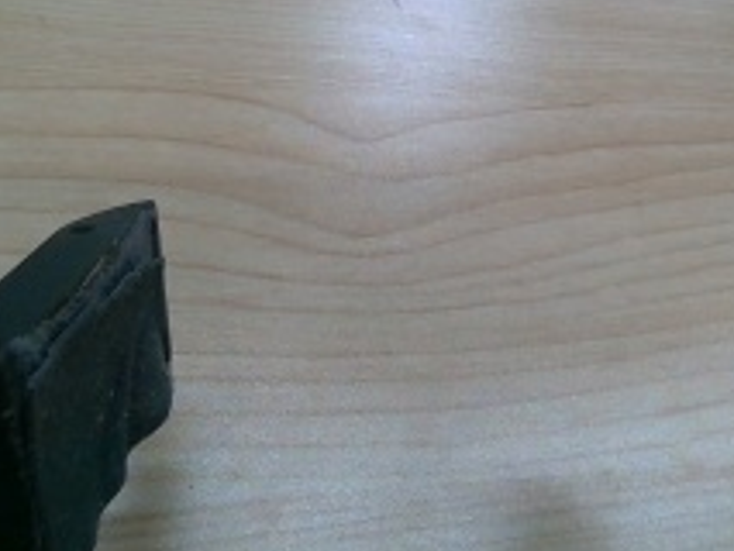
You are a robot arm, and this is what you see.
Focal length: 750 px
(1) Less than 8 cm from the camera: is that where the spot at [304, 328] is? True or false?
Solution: false
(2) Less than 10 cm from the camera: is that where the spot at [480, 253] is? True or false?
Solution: false
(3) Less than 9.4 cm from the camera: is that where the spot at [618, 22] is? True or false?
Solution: false
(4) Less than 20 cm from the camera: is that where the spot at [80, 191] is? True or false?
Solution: true
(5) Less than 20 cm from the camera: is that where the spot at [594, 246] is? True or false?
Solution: true
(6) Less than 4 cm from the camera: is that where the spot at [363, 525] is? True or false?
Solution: false
